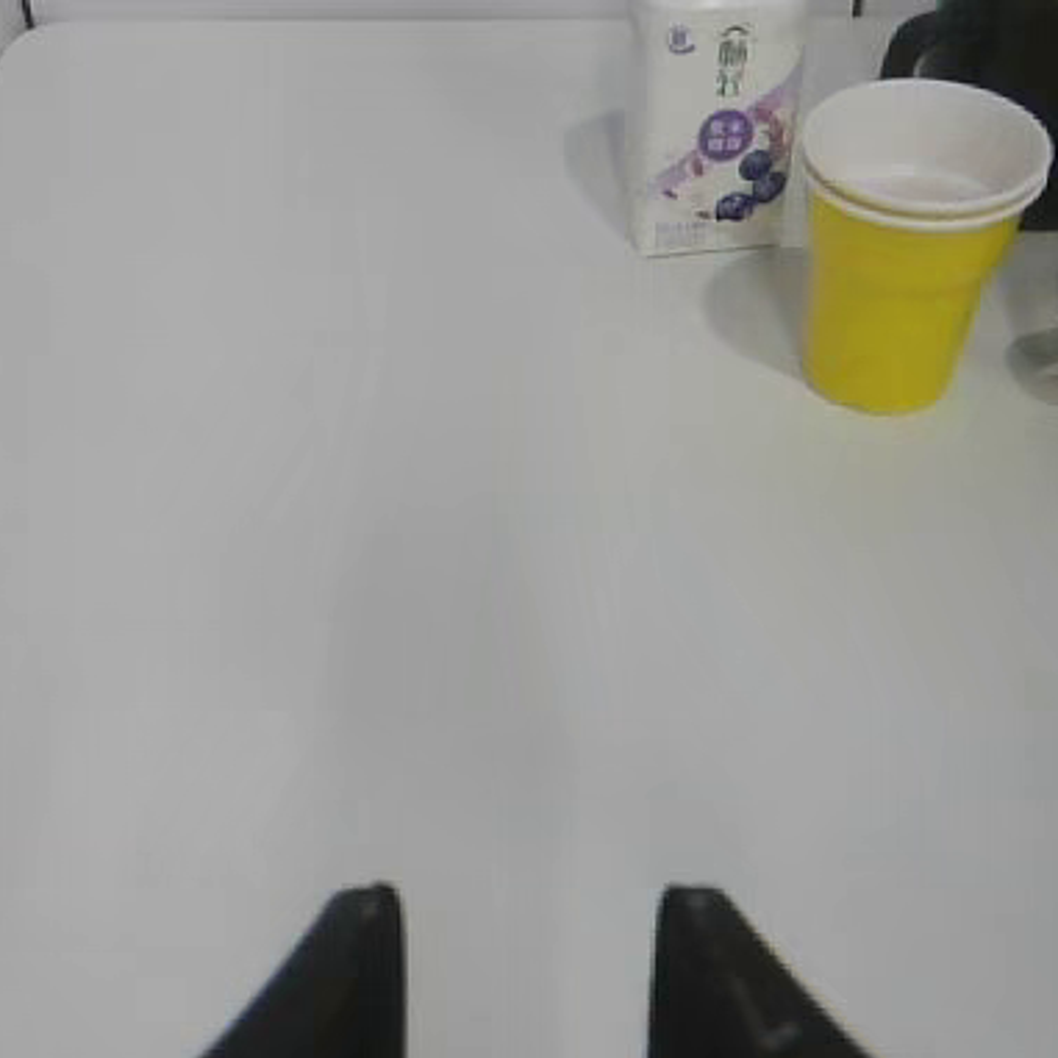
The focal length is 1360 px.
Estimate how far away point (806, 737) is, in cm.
35.7
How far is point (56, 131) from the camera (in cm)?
58.5
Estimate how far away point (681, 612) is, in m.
0.389
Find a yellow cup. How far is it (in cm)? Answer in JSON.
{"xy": [909, 242], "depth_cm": 39.3}
